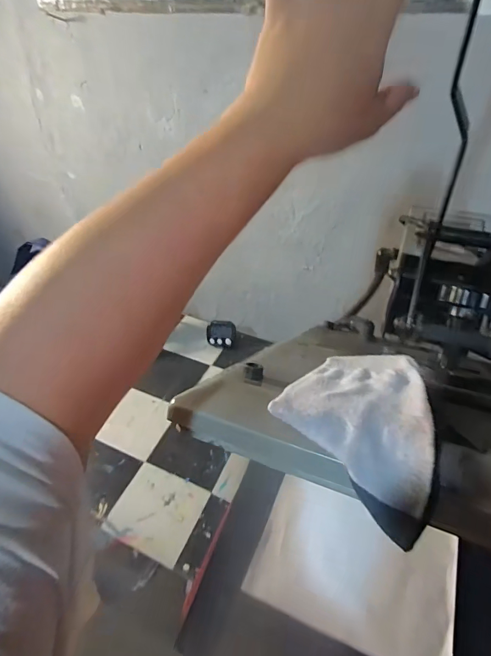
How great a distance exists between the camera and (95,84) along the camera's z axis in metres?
0.825

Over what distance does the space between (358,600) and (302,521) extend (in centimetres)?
9.5

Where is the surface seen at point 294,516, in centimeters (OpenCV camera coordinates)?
(6.0, 23.1, 49.6)

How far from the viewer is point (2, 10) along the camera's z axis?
786mm

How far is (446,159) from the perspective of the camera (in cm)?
61.3

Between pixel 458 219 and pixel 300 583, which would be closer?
pixel 300 583

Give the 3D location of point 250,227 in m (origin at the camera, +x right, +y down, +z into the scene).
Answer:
(0.010, -0.230, 0.906)

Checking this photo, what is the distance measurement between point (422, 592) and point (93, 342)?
454mm

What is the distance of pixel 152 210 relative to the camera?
194mm

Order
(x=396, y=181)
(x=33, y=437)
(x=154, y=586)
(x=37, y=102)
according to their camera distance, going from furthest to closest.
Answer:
(x=37, y=102), (x=396, y=181), (x=154, y=586), (x=33, y=437)

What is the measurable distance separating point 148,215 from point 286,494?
0.425 meters

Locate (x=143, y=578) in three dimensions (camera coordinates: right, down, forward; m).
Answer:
(-0.149, 0.364, 0.585)

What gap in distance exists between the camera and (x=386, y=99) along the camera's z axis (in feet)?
0.786

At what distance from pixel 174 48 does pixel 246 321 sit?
62.0 cm

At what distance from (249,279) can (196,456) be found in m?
0.455

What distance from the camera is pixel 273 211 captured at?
33.23 inches

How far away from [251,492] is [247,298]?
0.590 metres

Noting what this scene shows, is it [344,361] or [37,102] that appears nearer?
[344,361]

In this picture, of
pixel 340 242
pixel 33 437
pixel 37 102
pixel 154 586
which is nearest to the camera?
pixel 33 437

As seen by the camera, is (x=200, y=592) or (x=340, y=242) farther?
(x=340, y=242)

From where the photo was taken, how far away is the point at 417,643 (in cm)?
41.0

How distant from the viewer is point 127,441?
0.767 metres

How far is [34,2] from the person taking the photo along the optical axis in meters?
0.762
